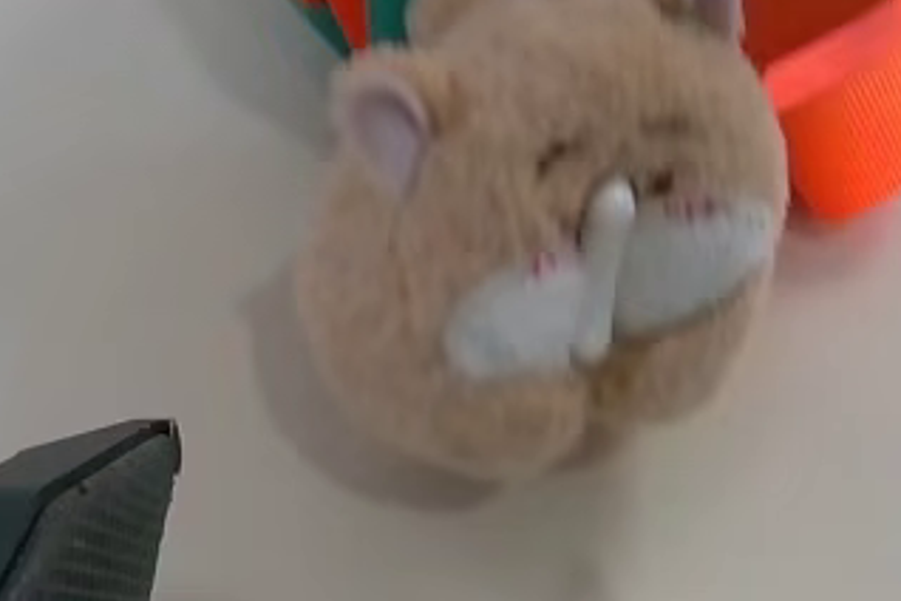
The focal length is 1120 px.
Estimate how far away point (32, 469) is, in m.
0.09
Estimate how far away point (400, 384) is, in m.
0.15
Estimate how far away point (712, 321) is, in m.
0.15
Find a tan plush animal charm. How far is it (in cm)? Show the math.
Location: (536, 231)
Edges: (339, 145), (774, 254)
Size in pixels = √((774 − 339)² + (254 − 145)²) = 448 px
Physical size ≈ 5.9 cm
Depth = focal length × physical size / size in pixels = 1120 × 5.9 / 448 = 14.8 cm
